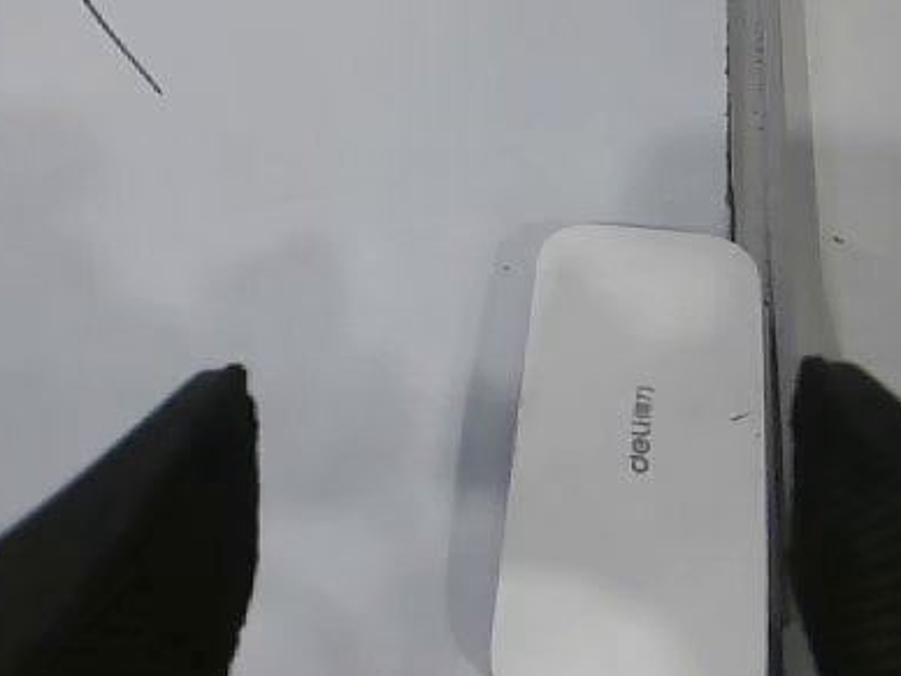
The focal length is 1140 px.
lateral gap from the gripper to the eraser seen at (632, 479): Right by 2.9 cm
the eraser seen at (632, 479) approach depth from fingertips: 11.7 cm
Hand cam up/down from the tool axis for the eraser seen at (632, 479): Down
